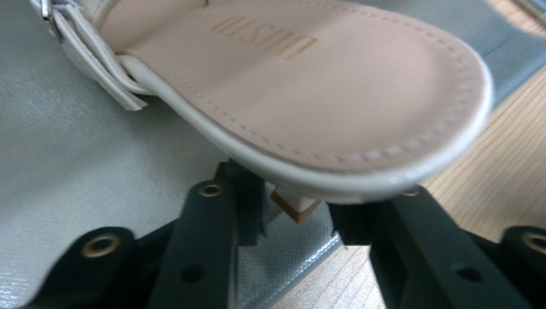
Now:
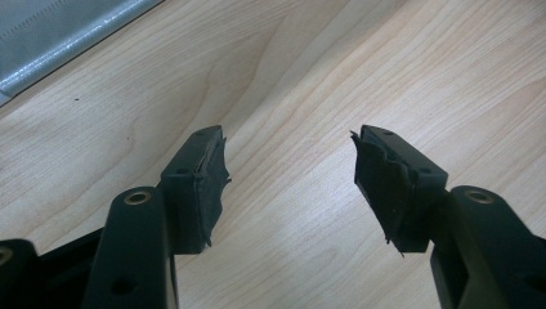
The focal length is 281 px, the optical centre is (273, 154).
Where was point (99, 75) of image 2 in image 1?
out of view
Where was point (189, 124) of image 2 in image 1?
out of view
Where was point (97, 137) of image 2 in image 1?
out of view
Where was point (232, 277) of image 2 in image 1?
out of view
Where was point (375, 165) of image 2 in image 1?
on the gripper
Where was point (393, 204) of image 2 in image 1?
on the gripper
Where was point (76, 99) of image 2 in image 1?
out of view
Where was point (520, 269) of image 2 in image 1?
on the gripper
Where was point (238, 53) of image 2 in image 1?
out of view
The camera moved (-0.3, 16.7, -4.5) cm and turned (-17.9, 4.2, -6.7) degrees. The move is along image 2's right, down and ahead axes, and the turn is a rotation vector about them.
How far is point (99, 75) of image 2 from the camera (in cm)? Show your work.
In image 1: out of view, so can't triangulate
Depth ≈ 15.7 cm
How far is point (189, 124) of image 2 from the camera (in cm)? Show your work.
In image 1: out of view, so can't triangulate
Depth ≈ 16.2 cm
